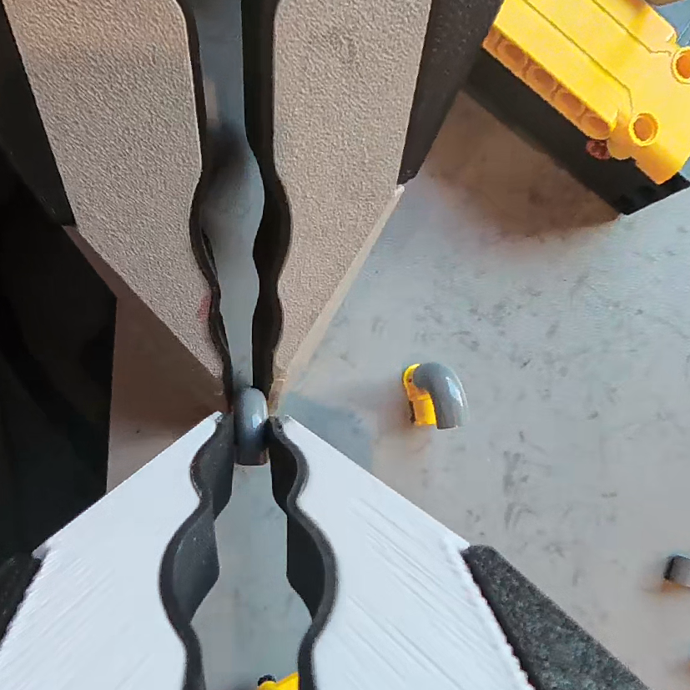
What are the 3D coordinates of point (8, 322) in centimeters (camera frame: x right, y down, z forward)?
(-13.9, -0.9, 26.8)

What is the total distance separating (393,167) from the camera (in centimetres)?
13.2

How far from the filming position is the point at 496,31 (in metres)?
0.164

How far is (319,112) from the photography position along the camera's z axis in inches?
4.84

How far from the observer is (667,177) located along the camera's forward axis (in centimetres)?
17.3

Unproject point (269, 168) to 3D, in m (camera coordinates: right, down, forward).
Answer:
(-0.014, -0.030, 0.128)

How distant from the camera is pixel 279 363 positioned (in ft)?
0.491

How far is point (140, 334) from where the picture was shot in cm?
17.0

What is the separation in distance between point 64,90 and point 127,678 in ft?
0.288

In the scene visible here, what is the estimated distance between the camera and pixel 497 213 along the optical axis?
196mm

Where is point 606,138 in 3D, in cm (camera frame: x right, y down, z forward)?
(5.6, -4.3, 17.3)

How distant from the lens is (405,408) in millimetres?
184

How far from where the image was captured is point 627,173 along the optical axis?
18.9 cm
